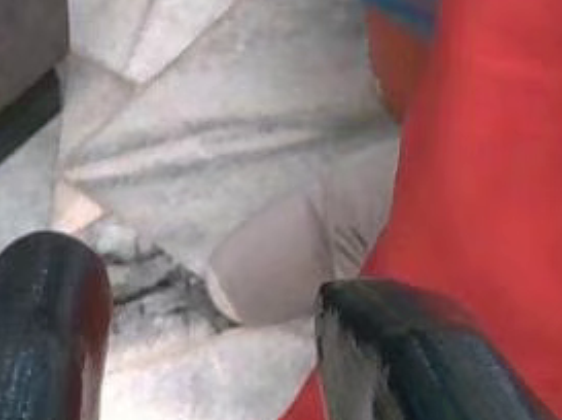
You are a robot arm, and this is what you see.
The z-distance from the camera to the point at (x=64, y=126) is thirty-five inches.
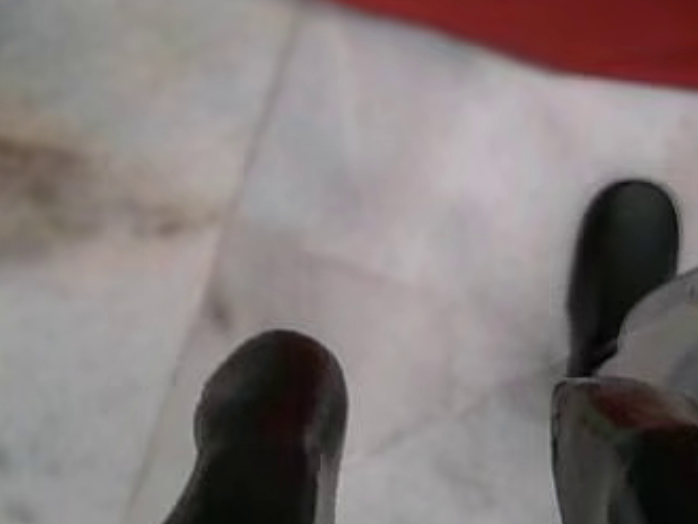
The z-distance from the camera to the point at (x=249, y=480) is three inches.
